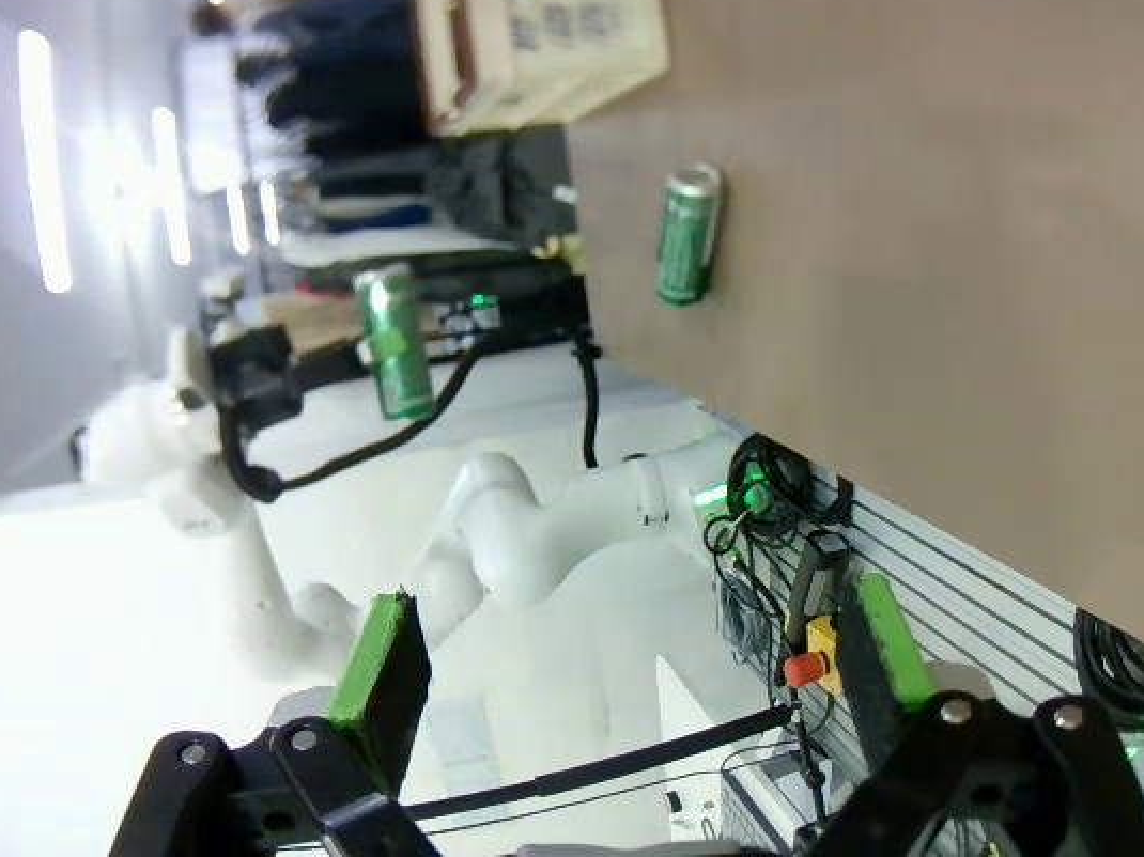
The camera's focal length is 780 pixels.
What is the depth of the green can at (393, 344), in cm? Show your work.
True span ≈ 5.0 cm
Edges: (370, 349), (422, 338)
Apparent span = sqrt((422 - 370)^2 + (349 - 338)^2) = 53 px
Depth = focal length * true span / apparent span = 780 * 5.0 / 53 = 73.6 cm
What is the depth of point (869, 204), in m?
0.48
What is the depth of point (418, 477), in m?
1.78
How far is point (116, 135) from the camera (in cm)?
248.0
